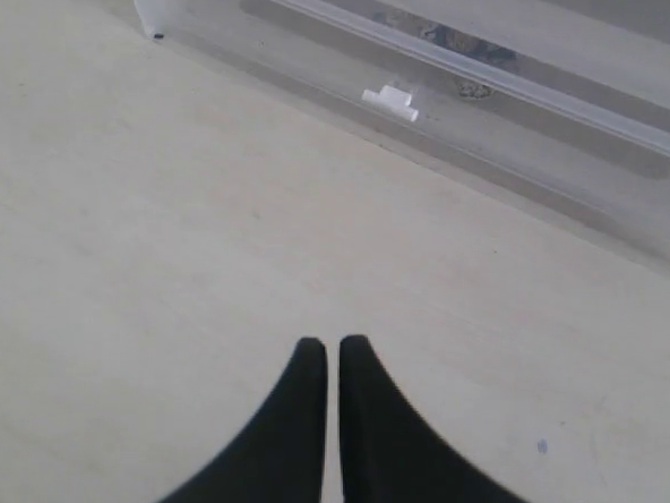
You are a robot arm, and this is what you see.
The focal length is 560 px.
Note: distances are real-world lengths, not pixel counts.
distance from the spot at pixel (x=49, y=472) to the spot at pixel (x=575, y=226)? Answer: 261 mm
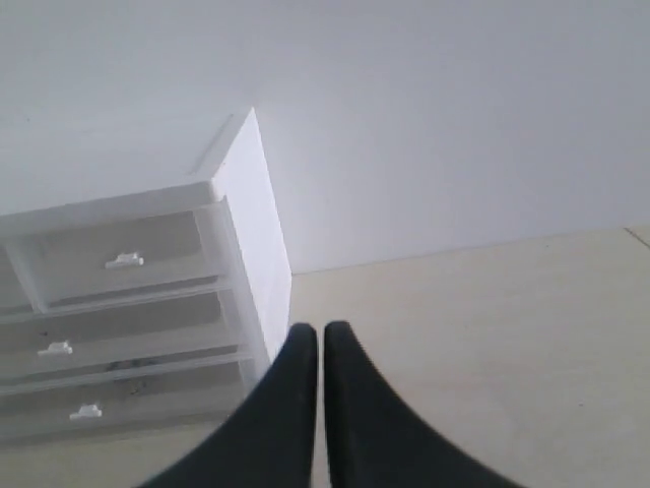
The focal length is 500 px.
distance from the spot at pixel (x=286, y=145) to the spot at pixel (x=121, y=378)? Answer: 318 mm
